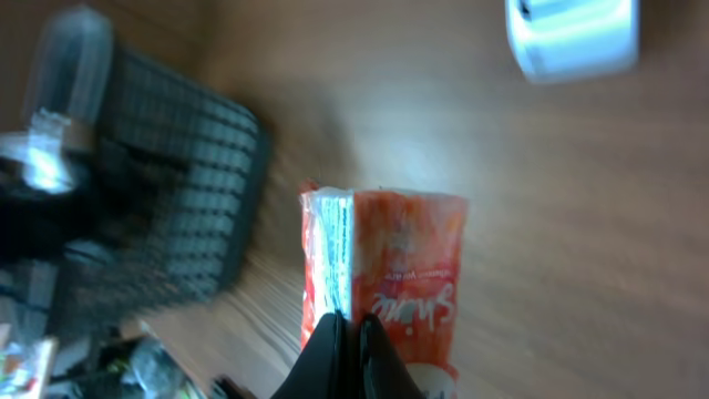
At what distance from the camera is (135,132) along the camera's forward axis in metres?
0.451

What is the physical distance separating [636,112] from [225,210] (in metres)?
0.536

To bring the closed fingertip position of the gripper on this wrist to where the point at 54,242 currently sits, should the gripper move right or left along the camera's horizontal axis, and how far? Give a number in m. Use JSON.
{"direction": "left", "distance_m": 0.257}

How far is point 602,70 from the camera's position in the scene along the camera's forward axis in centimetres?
32.7

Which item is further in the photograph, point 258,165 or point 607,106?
point 258,165

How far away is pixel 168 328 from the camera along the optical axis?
0.761 meters

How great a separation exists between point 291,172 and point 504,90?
0.332m

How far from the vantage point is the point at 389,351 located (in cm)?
7.1

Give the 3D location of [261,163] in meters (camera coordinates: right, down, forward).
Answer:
(-0.152, -0.060, 0.616)

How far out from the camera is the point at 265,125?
0.634 m

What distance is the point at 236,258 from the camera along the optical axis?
2.052ft

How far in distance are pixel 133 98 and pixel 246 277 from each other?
1.070 ft

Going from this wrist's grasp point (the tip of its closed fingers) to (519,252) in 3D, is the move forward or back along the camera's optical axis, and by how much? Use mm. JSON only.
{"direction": "forward", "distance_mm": 257}

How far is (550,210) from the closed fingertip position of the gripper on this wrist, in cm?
31.0

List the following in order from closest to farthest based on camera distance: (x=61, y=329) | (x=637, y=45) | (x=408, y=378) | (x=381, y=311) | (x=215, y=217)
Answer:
(x=408, y=378) → (x=381, y=311) → (x=637, y=45) → (x=61, y=329) → (x=215, y=217)

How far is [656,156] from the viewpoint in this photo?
0.968 ft

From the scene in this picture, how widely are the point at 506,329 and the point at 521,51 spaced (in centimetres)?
26.4

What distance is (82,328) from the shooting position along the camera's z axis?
17.94 inches

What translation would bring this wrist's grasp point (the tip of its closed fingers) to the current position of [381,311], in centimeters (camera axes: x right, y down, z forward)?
(0.9, -0.2, 0.9)

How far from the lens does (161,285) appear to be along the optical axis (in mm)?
529

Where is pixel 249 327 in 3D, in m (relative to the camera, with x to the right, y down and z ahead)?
(-0.168, 0.214, 0.595)

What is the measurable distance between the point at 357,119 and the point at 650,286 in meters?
0.368

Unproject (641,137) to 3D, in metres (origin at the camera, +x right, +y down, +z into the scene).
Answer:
(0.248, -0.052, 0.303)

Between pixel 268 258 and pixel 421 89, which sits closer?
pixel 421 89

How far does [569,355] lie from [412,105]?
1.023 ft

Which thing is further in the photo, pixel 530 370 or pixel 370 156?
pixel 370 156

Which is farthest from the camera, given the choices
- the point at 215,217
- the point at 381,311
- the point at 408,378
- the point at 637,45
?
the point at 215,217
